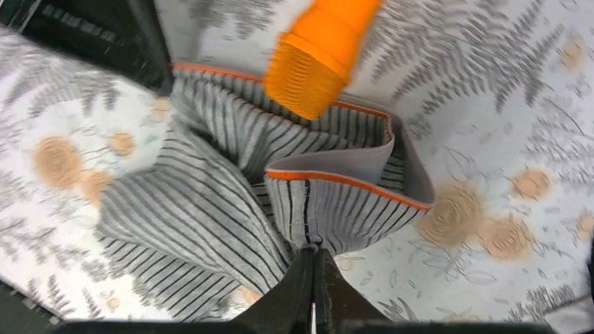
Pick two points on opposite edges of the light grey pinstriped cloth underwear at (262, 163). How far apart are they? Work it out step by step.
Real size ~ 22.9 cm
Edges: (99, 237), (384, 109)
Apparent size = sqrt((384 - 99)**2 + (237 - 109)**2) = 312 px
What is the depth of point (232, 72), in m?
0.238
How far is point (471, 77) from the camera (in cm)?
23.5
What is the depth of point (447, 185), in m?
0.247
